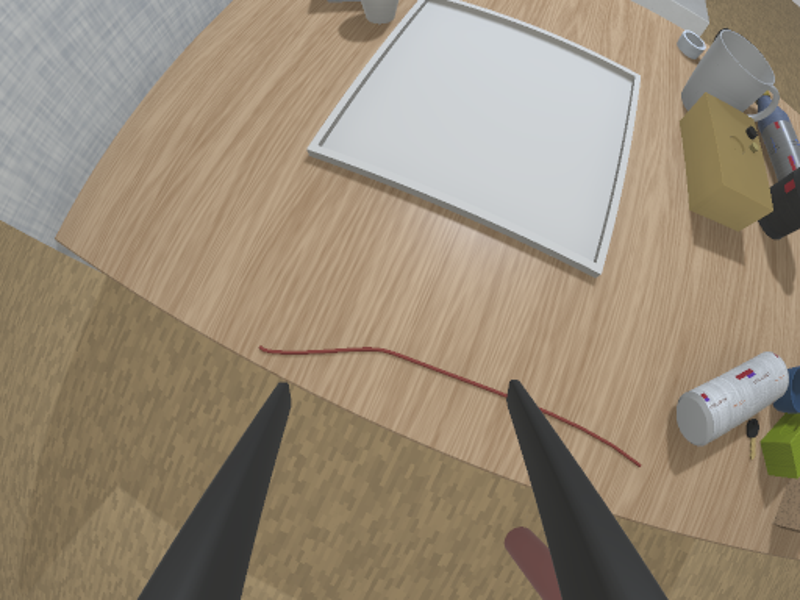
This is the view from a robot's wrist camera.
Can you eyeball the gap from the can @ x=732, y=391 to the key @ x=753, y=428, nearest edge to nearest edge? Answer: 2.1 cm
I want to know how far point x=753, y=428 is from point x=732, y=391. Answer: 10.7 cm
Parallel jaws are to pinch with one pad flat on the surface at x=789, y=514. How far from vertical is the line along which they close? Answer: 90 deg
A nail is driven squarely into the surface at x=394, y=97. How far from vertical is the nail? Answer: 0 deg
